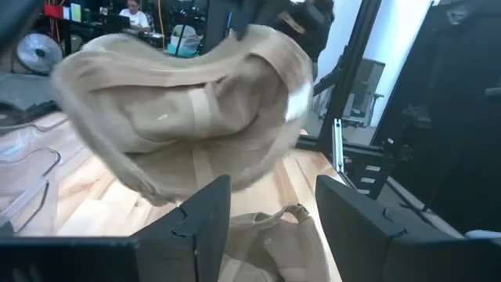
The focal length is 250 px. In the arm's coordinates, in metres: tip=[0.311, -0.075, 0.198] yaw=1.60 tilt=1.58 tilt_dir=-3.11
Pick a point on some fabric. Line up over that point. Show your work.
Fabric: pixel (185, 121)
Spot straight below the gripper: below the image
Gap right in the image ≈ -0.062 m
Gap up in the image ≈ 0.095 m
Image right, in the arm's axes = (cos(yaw), sin(yaw)) = (cos(1.60), sin(1.60)) = (-0.029, 1.000)
Image up, in the arm's axes = (-sin(yaw), cos(yaw)) = (-1.000, -0.029)
Move = gap right × image right + gap up × image up = -0.062 × (-0.029, 1.000) + 0.095 × (-1.000, -0.029) = (-0.093, -0.065) m
Target = tip + move = (0.311, -0.075) + (-0.093, -0.065) = (0.218, -0.140) m
Distance to move = √((-0.093)² + (-0.065)²) = 0.113 m
Already lined up (within 0.02 m)? 0.113 ≥ 0.02, so no
